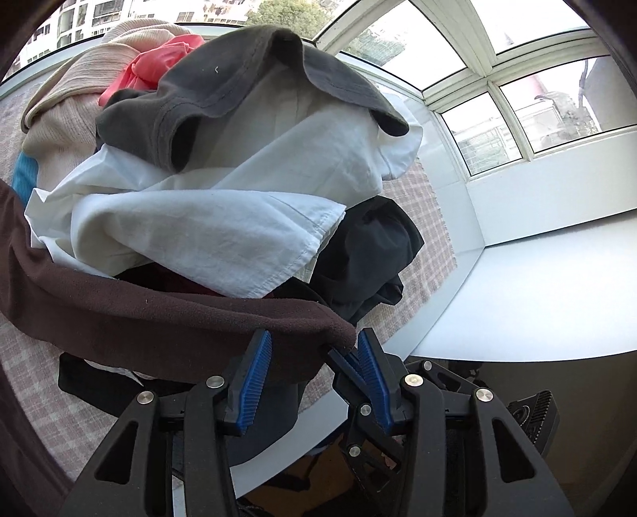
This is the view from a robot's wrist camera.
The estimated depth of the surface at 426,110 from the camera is 913 millimeters.
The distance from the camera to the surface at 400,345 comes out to 493 millimeters.
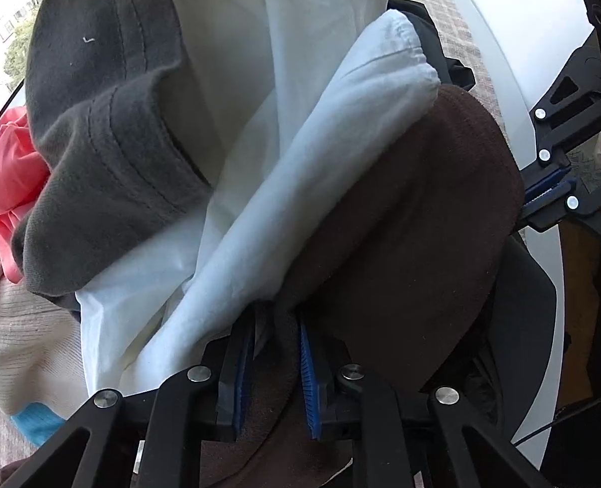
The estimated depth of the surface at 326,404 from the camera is 68 millimeters.
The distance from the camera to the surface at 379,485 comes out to 43 millimeters.
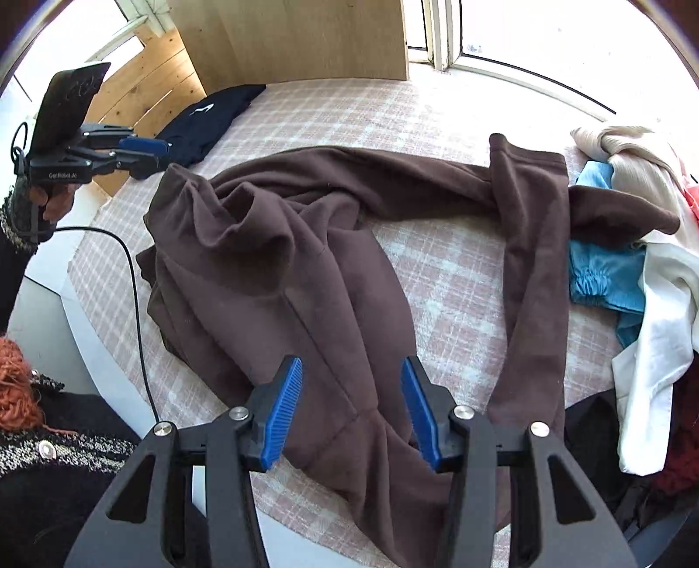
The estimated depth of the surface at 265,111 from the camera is 420 millimeters.
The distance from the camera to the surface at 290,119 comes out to 387 millimeters.
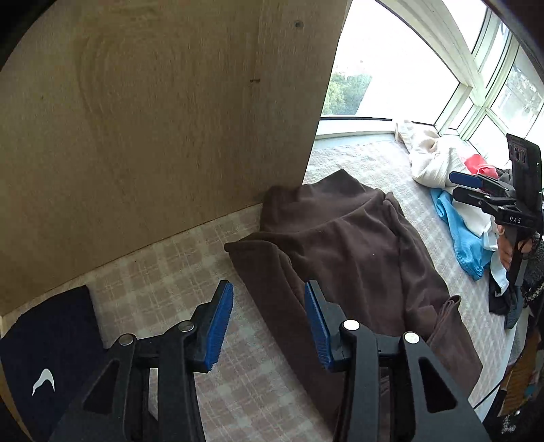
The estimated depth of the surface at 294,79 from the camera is 139 millimeters.
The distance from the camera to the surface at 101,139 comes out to 96 millimeters.
